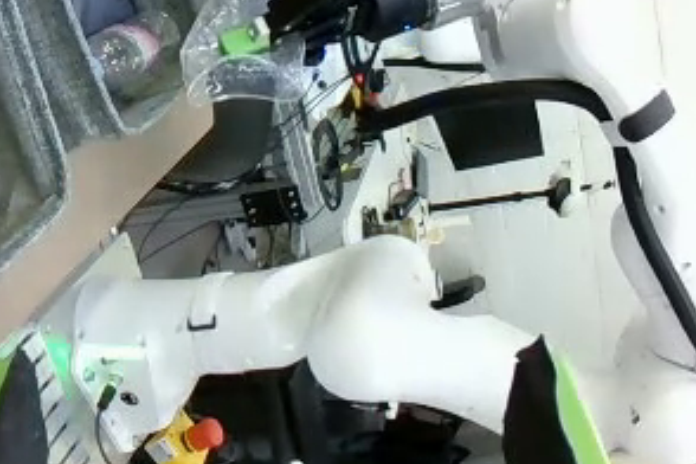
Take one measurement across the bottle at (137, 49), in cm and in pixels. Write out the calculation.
Real size ≈ 5.7 cm
Endpoints: (124, 22), (150, 75)
Size in the image = √((150 − 124)² + (75 − 22)²) = 59 px
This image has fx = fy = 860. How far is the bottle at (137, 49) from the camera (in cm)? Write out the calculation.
Distance = focal length × real size ÷ size in the image = 860 × 5.7 ÷ 59 = 83.1 cm
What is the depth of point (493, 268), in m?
3.712
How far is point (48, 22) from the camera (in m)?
0.665
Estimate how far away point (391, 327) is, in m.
0.797
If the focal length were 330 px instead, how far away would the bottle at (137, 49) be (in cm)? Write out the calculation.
Distance = focal length × real size ÷ size in the image = 330 × 5.7 ÷ 59 = 31.9 cm
